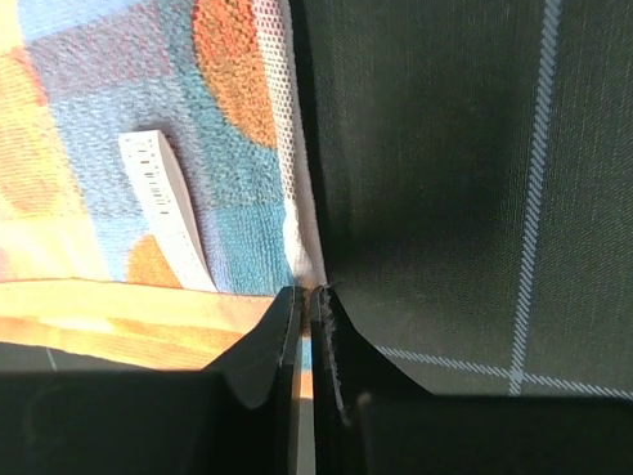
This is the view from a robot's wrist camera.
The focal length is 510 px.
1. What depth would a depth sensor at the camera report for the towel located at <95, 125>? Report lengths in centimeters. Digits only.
15.7
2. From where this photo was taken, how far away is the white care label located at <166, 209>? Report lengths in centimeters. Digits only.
15.6
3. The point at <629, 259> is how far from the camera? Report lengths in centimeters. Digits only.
12.4
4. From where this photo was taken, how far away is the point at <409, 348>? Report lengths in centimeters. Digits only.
16.2
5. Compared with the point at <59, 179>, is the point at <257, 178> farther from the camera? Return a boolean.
False
